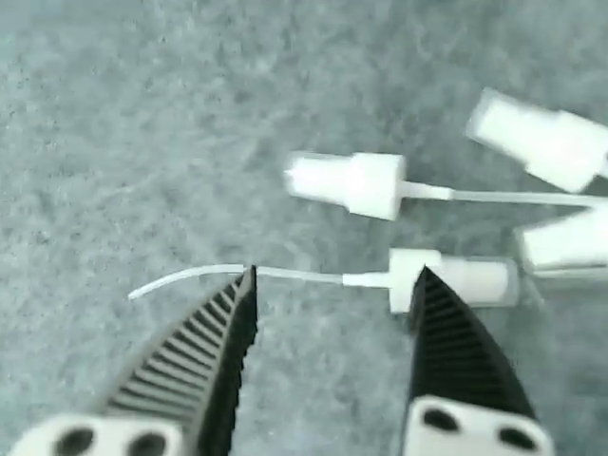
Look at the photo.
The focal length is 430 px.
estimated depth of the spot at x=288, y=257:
16.9 centimetres
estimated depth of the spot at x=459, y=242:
15.6 centimetres
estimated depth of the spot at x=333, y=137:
16.4 centimetres
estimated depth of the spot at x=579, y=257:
14.0 centimetres
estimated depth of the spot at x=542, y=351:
15.1 centimetres
